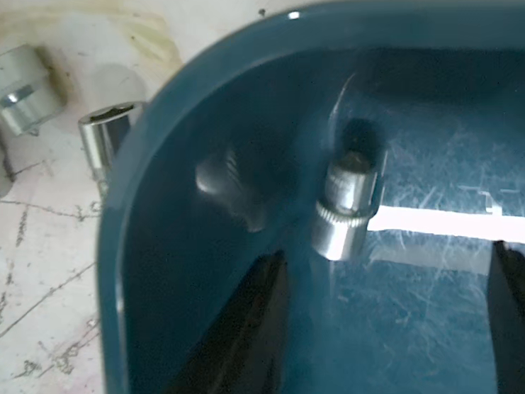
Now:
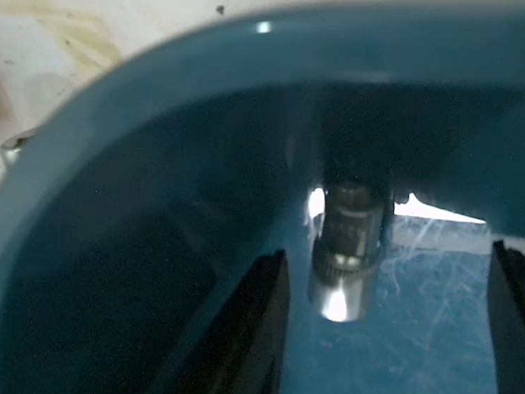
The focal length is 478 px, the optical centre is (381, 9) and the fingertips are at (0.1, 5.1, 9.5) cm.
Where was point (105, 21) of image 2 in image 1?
[166, 20]
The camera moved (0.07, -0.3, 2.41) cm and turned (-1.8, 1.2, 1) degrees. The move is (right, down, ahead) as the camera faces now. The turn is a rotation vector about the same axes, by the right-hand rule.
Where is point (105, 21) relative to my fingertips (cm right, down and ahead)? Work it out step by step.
In image 1: (166, 20)
Lens distortion: small
With the camera's turn undone = (166, 20) rotated by (1.8, -1.2, -1) degrees = (154, 9)
Disparity in x = 154 − 105 = 49 px
Pixels from centre = 154 − 381 = -227 px
Depth = (focal length × move right − pixels from centre × move ahead) / disparity = (478 × 0.07 − (-227) × 2.41) / 49 = (33.46 − (-547.07)) / 49 = 580.53 / 49 = 11.8 cm
Right of the camera = (x − centre x) × depth / focal length = (105 − 381) × 11.8 / 478 = -6.8 cm
Down from the camera = (y − centre y) × depth / focal length = (21 − 9) × 11.8 / 478 = 0.3 cm
From the fingertips = (right, down, depth) − fingertips = (-6.8, 0.3, 11.8) − (0.1, 5.1, 9.5) = (-6.9, -4.8, 2.3) cm
Between the fingers? no
